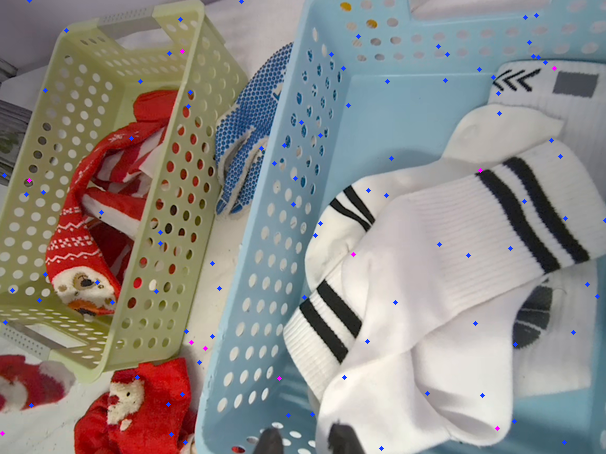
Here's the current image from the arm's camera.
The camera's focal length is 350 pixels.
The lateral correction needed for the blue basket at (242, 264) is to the left.
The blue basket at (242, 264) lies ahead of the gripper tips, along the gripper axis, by 4.9 in.
